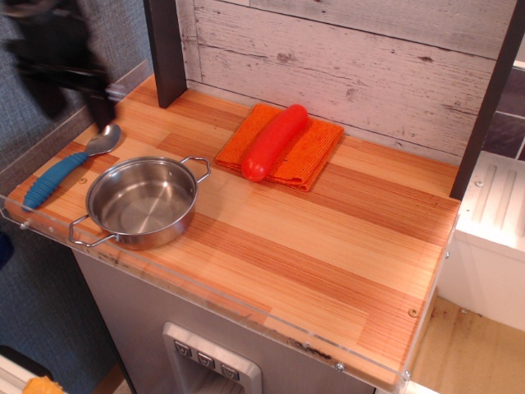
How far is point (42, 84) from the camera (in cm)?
41.7
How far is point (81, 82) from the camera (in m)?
0.391
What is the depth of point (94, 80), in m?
0.379
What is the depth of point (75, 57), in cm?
38.2
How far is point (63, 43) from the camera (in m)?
0.372
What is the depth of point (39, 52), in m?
0.376
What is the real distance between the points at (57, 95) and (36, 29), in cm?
8.5
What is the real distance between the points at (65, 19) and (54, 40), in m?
0.018
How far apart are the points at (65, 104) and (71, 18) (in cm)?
9.6
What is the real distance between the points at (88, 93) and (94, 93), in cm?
0.5
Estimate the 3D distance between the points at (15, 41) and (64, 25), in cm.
6.7
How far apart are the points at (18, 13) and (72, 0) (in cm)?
4.2
